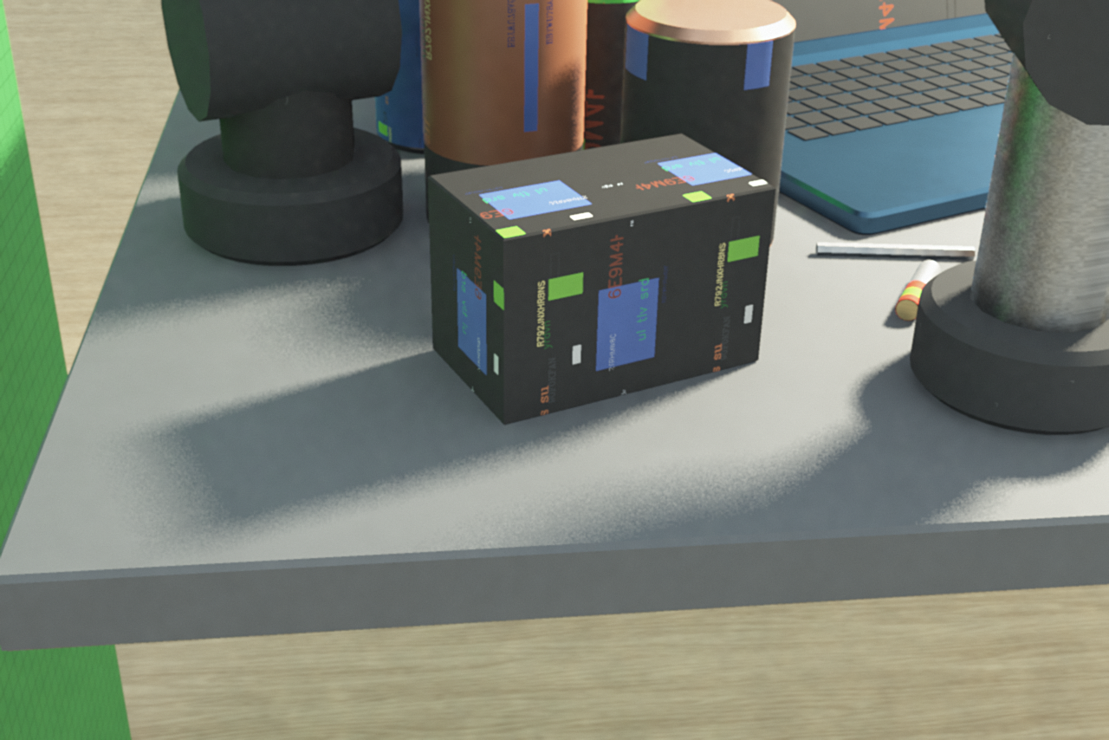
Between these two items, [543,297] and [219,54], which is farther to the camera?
[219,54]

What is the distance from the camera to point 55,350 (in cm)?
118.4

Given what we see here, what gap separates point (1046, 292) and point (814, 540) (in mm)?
132

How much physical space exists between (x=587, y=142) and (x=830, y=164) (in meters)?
0.127

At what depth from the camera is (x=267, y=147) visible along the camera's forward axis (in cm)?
62.2

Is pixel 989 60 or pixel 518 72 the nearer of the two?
pixel 518 72

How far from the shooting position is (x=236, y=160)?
63.3cm

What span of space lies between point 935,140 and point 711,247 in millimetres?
289

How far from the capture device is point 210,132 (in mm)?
784

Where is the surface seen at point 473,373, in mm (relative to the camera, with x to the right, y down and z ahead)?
(-31, 1, 528)

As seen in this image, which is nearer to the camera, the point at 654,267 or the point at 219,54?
the point at 654,267

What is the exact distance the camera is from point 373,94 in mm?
642

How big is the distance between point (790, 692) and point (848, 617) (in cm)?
16.4

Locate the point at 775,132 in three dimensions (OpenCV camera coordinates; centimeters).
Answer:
(9.7, -10.5, 61.4)

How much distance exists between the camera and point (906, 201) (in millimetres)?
679

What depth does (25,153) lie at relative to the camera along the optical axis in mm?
1115

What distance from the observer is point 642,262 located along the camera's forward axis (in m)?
0.508
